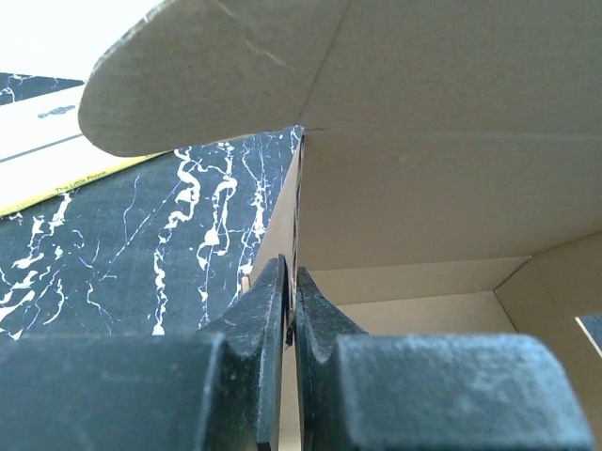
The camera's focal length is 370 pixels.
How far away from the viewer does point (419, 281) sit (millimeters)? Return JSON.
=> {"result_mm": 311}
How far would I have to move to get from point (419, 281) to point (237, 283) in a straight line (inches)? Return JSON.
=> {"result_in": 6.2}
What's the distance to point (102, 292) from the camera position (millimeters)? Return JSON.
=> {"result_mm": 307}
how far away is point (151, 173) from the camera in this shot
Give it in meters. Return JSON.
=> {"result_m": 0.398}
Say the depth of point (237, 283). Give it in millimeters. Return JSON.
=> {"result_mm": 332}
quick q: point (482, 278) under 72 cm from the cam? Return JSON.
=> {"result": true}
